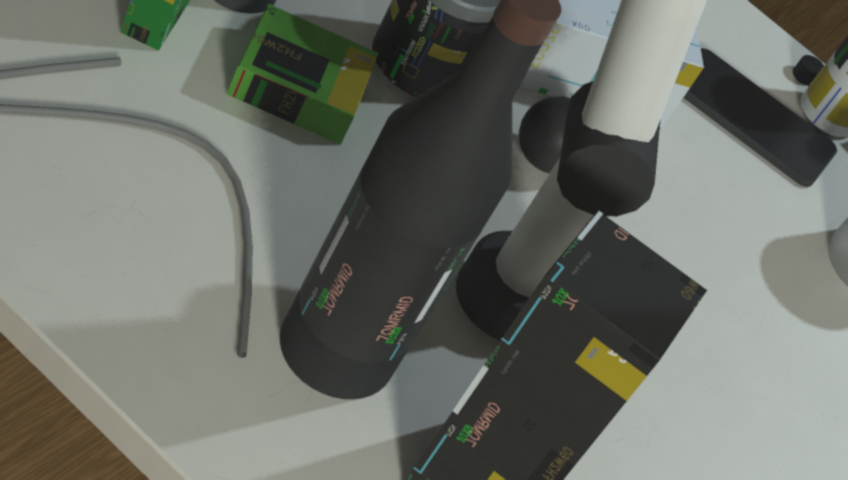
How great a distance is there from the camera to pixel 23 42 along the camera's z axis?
43.38 inches

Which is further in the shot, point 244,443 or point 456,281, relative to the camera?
point 456,281

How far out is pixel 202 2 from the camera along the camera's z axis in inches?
46.94

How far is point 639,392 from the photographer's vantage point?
110.6 centimetres

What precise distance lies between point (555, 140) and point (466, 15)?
4.27 inches

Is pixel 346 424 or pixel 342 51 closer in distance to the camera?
pixel 346 424

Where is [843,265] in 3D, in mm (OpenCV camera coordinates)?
(317, 19, 1256)

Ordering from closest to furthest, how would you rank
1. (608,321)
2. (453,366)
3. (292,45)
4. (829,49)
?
1. (608,321)
2. (453,366)
3. (292,45)
4. (829,49)

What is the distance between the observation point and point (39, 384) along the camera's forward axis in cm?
202.6

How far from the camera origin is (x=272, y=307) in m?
1.036

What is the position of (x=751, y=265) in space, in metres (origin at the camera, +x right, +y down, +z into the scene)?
(0.243, 0.019, 1.232)

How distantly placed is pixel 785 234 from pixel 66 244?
55.9 centimetres

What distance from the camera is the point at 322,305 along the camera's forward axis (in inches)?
38.05

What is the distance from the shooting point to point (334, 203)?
3.653ft

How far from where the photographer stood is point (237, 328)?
1.015m

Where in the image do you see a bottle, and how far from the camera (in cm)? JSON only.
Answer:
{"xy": [413, 214], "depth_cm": 89.0}

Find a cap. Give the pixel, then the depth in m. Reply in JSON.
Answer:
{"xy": [807, 69], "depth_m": 1.397}

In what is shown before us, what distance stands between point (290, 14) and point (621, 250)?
396 millimetres

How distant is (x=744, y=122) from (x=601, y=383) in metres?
0.522
